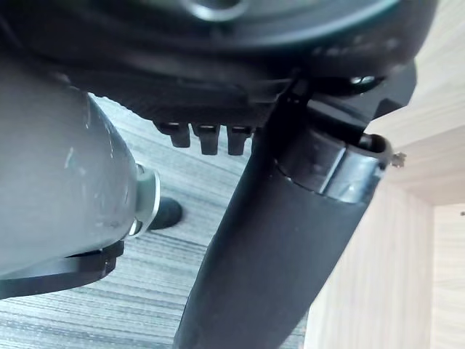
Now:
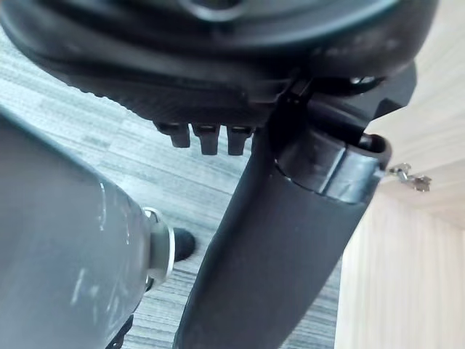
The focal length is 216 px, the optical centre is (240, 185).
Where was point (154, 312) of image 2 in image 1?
[143, 273]
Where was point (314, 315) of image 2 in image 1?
hidden
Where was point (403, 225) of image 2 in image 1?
[379, 199]
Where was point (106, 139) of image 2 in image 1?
hidden
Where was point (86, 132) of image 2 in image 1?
hidden
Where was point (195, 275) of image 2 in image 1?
[181, 241]
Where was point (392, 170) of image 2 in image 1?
hidden
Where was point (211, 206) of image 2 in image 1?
[197, 177]
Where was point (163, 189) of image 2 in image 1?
[149, 159]
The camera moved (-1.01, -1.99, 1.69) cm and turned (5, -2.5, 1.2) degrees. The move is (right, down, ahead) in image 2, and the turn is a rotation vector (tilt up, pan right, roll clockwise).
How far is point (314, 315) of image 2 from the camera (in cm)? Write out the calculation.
Match in image 1: hidden, so can't triangulate
Estimated depth ≈ 49.4 cm
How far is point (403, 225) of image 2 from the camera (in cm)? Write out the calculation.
Match in image 1: (379, 199)
Lens distortion: small
Corrected for the turn = (379, 199) rotated by (-5, 2.5, -1.2) degrees = (395, 216)
Disparity in y = 216 - 225 = -9 px, too small to triangulate
Estimated depth ≈ 54.7 cm
